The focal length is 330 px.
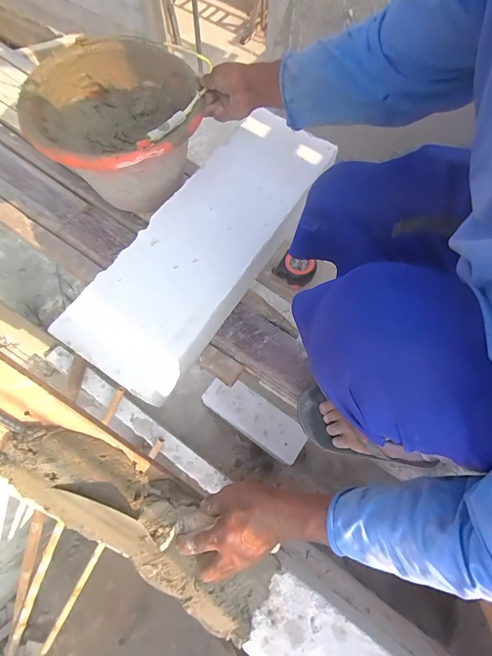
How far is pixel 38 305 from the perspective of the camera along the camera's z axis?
1718 mm

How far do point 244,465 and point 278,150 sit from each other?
1620 mm

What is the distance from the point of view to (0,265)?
180.4cm

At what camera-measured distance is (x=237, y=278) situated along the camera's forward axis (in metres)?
0.54

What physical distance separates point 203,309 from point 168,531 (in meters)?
0.29

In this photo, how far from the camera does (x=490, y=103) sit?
235 millimetres

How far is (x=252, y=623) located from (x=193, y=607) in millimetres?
73

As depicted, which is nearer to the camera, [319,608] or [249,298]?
[319,608]

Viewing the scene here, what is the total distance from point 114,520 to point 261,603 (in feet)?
0.70

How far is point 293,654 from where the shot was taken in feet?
1.32

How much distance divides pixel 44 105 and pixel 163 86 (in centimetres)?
20.7

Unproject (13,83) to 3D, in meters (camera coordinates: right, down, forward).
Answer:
(-0.495, -0.523, 0.687)

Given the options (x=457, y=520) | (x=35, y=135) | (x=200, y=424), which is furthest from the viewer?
(x=200, y=424)

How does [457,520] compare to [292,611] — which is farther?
[292,611]

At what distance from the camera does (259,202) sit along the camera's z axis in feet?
1.94

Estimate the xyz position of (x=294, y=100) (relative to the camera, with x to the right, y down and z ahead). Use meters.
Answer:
(0.069, -0.321, 0.446)

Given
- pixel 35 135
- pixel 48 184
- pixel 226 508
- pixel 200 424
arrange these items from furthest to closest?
pixel 200 424
pixel 48 184
pixel 35 135
pixel 226 508

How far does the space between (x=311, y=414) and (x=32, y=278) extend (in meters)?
1.88

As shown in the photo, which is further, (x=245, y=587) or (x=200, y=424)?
(x=200, y=424)

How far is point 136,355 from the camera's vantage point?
48.6 cm

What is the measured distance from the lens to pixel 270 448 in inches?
66.06

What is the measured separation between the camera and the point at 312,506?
36.2cm

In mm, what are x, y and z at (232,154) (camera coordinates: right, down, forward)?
(-26, -336, 618)
